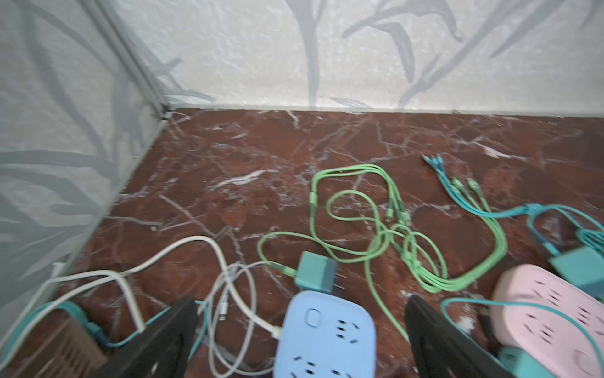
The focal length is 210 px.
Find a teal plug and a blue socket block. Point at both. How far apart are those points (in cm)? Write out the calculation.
Teal plug: pixel (315, 271), depth ≈ 26.7 cm
Blue socket block: pixel (323, 334), depth ≈ 22.7 cm
Gap in the image plane ≈ 4.9 cm
Depth gap = 26.7 - 22.7 = 4.0 cm
Distance = √(gap in the image plane² + depth gap²) = √(4.9² + 4.0²) = 6.3 cm
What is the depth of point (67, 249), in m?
0.38
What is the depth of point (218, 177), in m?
0.39
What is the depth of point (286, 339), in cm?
22.6
